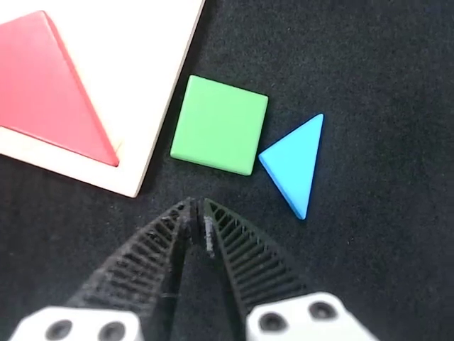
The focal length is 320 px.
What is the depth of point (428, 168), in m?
0.163
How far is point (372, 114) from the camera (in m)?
0.161
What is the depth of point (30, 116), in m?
0.133
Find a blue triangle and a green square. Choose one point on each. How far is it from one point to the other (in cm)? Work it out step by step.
Blue triangle: pixel (289, 160), depth ~ 14.7 cm
Green square: pixel (221, 115), depth ~ 14.3 cm
Difference across the image ~ 3.7 cm
Depth difference = 14.7 - 14.3 = 0.4 cm
Total distance = sqrt(difference across the image**2 + depth difference**2) = sqrt(3.7**2 + 0.4**2) = 3.7 cm
